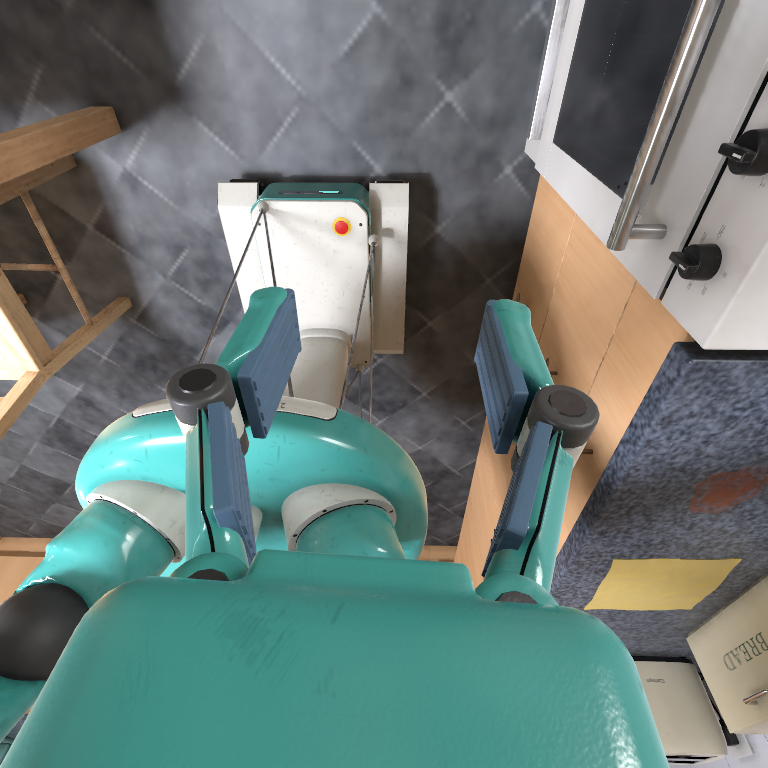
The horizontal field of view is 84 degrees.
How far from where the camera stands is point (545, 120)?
3.015 feet

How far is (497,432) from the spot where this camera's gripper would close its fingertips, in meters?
0.04

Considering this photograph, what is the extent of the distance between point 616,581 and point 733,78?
794mm

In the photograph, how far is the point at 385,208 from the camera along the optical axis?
3.616 feet

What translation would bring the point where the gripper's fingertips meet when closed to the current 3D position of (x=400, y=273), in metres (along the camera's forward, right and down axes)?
(1.085, 0.047, -0.306)

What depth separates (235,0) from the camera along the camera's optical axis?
3.144 ft

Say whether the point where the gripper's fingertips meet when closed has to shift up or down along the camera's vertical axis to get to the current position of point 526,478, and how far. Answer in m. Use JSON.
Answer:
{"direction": "down", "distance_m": 0.032}

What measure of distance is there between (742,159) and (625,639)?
3.498ft

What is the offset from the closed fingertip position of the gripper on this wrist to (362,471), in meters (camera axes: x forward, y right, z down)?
(0.418, -0.029, 0.127)

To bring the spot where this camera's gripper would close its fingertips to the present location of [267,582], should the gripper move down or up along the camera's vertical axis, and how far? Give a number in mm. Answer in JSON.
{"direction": "down", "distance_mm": 40}

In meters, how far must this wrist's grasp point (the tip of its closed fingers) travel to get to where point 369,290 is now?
1.09

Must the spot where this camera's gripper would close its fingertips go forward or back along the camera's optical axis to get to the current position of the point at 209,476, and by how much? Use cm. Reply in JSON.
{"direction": "back", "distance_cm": 5.3}

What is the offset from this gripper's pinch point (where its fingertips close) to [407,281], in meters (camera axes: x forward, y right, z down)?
(1.270, 0.077, -0.327)

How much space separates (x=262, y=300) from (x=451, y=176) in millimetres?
1221

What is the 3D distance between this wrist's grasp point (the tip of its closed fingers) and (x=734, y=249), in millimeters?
455

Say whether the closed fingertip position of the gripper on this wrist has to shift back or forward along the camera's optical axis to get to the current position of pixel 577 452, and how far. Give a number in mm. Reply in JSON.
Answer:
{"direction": "back", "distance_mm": 36}

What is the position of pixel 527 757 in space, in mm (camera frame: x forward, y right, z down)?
(42, 14, 37)

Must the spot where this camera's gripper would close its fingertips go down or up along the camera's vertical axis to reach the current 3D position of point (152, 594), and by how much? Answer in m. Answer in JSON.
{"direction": "down", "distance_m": 0.039}

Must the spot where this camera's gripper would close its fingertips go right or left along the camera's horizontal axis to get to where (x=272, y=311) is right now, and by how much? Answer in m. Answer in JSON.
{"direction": "left", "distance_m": 0.034}

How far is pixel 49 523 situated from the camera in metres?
2.47
